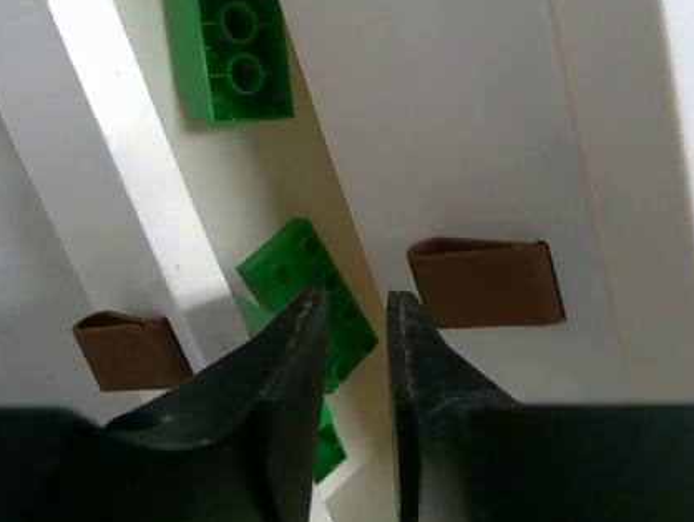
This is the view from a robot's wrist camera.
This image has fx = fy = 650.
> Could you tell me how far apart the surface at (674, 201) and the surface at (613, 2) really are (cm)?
3.6 cm
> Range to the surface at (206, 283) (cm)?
16.0 cm
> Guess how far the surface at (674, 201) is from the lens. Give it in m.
0.112 m
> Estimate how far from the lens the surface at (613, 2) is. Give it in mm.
103 mm
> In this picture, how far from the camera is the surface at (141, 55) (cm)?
20.7 cm
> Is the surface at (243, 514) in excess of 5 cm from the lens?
Yes
